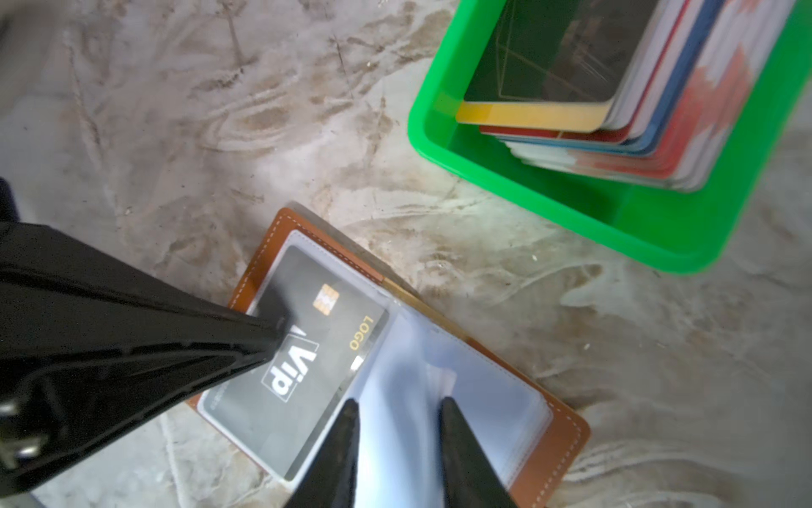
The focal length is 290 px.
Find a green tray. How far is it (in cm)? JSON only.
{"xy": [672, 230], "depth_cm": 8.8}
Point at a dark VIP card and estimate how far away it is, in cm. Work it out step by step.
Position in the image: (275, 406)
Edge pixels: (244, 446), (340, 278)
Size in the image = sqrt((340 - 244)**2 + (446 - 278)**2) = 193 px
True size ~ 8.5 cm
Distance = focal length * true size / size in the image = 290 * 8.5 / 193 = 12.8 cm
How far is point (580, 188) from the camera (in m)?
0.12
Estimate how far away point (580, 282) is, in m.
0.12
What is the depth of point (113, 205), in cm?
15.3
